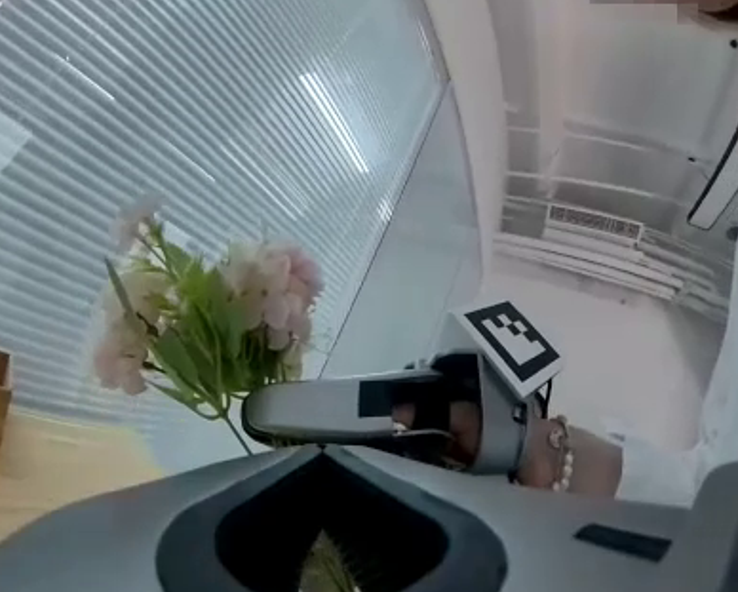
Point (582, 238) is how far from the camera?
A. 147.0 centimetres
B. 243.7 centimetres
B.
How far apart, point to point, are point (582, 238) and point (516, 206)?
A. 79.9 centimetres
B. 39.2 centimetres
A.
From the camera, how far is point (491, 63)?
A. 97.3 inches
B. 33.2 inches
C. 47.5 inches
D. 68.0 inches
D.
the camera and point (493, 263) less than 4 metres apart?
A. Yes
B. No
A.
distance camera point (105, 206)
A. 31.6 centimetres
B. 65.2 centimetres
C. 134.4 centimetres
A.
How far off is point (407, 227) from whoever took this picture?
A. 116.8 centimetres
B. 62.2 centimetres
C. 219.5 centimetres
A.
